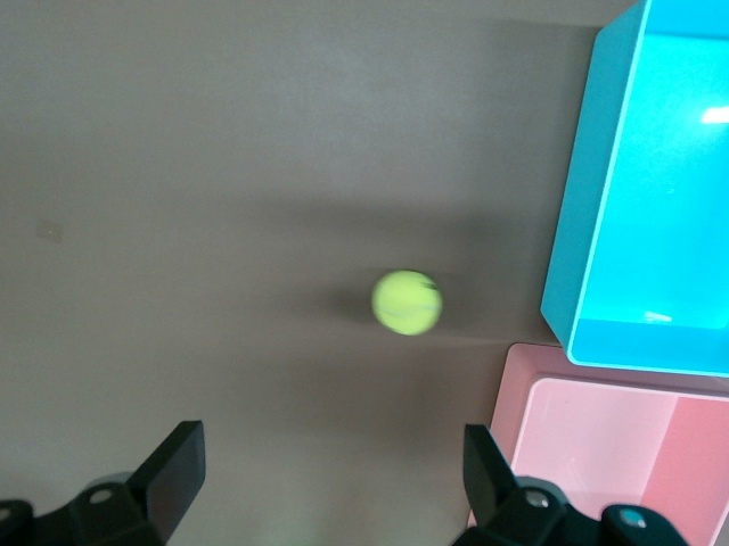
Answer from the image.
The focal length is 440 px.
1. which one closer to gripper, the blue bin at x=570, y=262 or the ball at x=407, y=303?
The ball.
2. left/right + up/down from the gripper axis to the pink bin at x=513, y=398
Right by 173 mm; down by 112 mm.
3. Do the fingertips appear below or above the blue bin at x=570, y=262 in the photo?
Below.
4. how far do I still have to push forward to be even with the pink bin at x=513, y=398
303 mm.
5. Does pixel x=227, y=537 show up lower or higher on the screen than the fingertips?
Lower.
